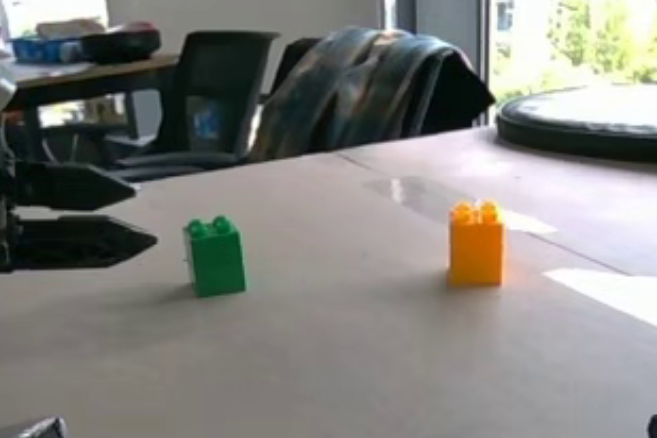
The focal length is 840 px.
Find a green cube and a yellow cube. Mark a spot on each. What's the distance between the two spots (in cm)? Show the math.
Green cube: at (209, 241), depth: about 49.0 cm
Yellow cube: at (475, 220), depth: about 48.1 cm
Difference across the image: about 15.3 cm
Depth difference = 49.0 - 48.1 = 0.9 cm
Straight-line distance = sqrt(difference across the image^2 + depth difference^2) = sqrt(15.3^2 + 0.9^2) = 15.3 cm
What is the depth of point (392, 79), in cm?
102.1
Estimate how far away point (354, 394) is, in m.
0.376
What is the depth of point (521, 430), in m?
0.341
